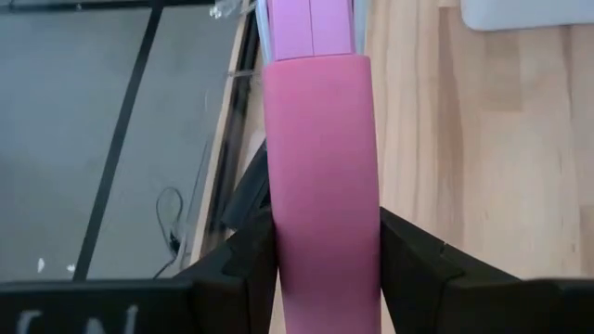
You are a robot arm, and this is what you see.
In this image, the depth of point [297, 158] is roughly 0.09 metres.
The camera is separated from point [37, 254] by 1.41 metres.
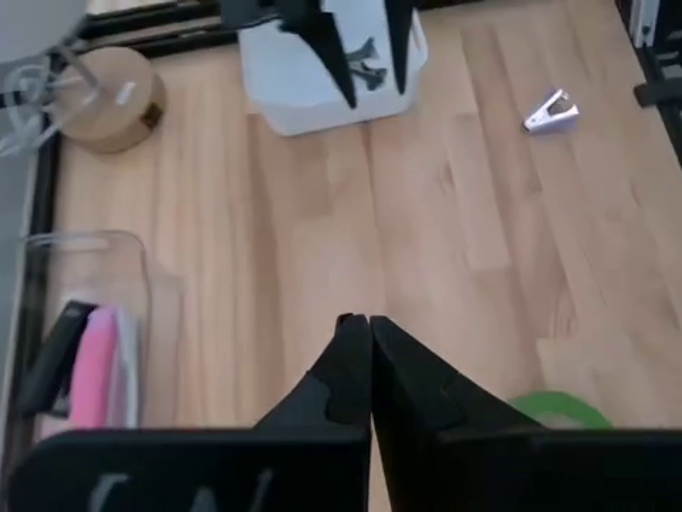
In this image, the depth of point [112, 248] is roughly 0.53 metres.
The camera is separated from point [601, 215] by 0.50 metres.
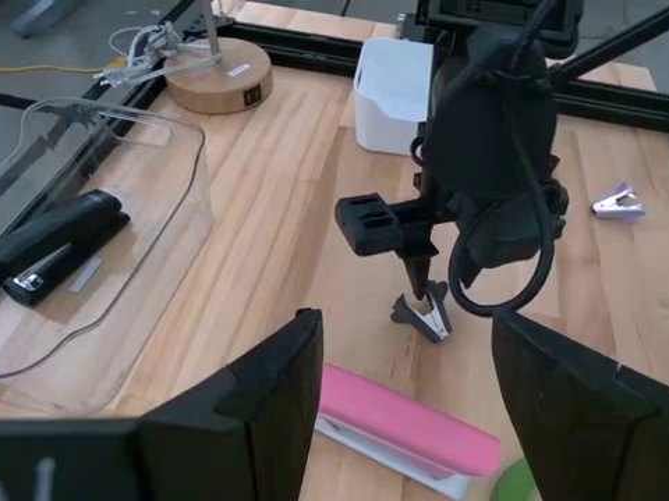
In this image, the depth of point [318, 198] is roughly 0.52 metres.
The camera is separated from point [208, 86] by 0.59 metres.
